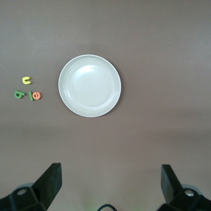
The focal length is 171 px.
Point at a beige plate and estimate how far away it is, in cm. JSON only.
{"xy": [89, 85], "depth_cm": 55.9}
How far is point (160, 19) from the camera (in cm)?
51.8
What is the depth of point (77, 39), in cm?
53.4
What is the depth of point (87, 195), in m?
0.645
